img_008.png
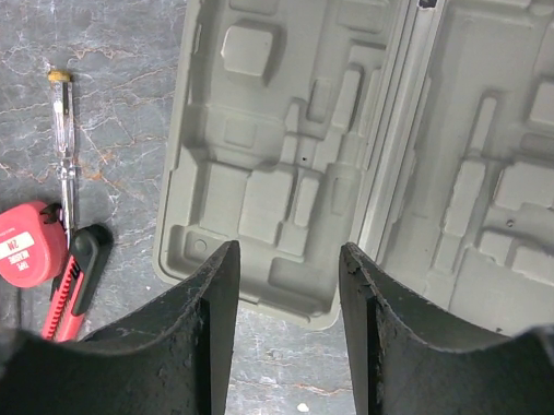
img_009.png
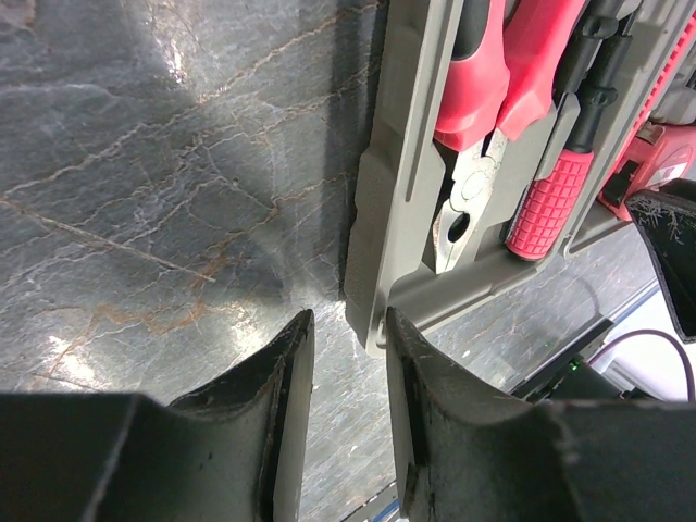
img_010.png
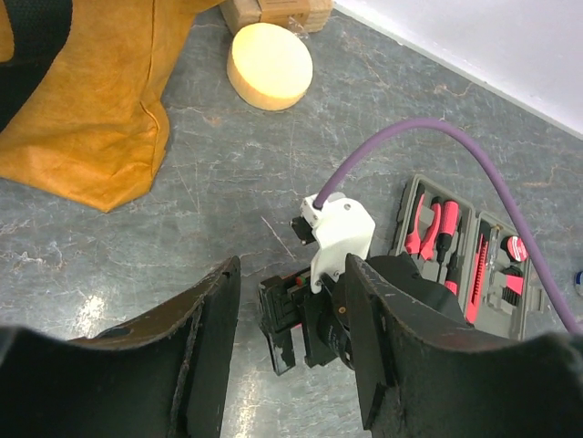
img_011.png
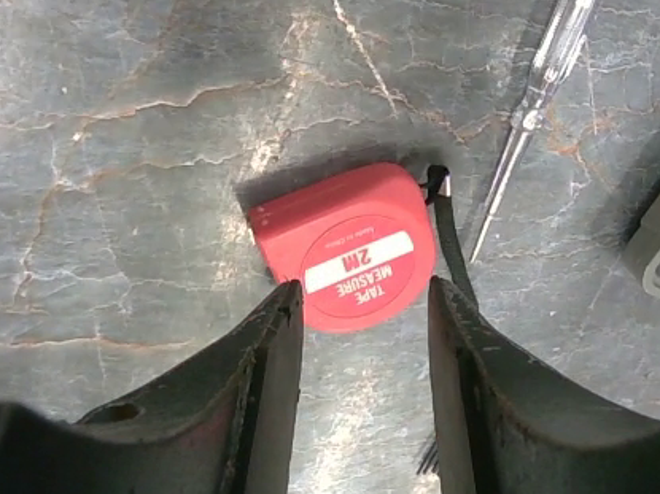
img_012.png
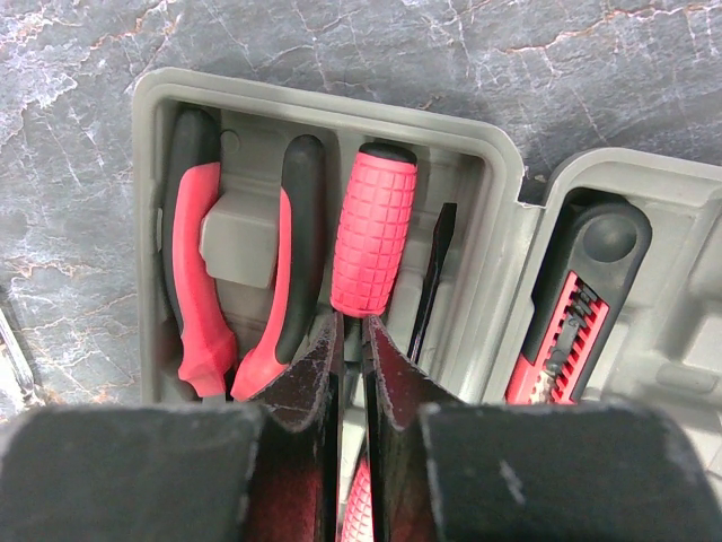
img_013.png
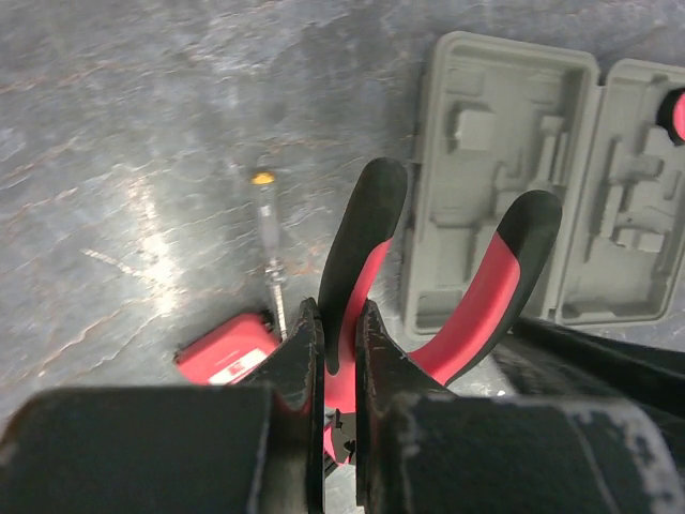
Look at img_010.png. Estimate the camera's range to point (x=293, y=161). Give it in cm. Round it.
About 47 cm.
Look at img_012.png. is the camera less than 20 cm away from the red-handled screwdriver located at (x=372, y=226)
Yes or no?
Yes.
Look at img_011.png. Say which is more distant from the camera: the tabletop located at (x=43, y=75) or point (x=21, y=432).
The tabletop located at (x=43, y=75).
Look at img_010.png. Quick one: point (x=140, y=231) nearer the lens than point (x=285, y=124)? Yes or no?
Yes.
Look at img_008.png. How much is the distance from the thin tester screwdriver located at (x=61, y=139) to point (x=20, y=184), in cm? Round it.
About 6 cm.
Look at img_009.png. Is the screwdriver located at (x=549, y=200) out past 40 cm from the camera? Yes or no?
No.
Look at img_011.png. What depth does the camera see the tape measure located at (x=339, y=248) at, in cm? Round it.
About 21 cm.
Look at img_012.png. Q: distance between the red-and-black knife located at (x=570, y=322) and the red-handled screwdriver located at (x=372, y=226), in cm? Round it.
About 7 cm.
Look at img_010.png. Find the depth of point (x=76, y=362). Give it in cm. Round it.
About 4 cm.
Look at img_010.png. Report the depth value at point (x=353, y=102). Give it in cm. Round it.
About 54 cm.
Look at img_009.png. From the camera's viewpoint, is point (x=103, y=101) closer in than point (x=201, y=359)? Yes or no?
Yes.
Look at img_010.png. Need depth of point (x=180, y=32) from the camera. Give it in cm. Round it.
About 37 cm.
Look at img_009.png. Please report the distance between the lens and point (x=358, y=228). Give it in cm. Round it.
About 13 cm.
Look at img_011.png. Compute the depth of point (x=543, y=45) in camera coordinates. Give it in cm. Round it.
About 22 cm.
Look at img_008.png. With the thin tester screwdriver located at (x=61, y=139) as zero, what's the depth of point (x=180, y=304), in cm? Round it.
About -20 cm.
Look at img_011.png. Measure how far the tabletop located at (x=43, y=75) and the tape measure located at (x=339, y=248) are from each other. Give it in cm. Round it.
About 10 cm.
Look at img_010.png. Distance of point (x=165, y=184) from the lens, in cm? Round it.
About 41 cm.
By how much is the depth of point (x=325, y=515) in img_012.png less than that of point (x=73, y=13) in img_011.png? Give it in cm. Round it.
10 cm.
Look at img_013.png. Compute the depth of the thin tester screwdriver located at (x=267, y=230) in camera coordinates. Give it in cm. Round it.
About 27 cm.
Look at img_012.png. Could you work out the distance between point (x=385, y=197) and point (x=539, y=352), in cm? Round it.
About 7 cm.
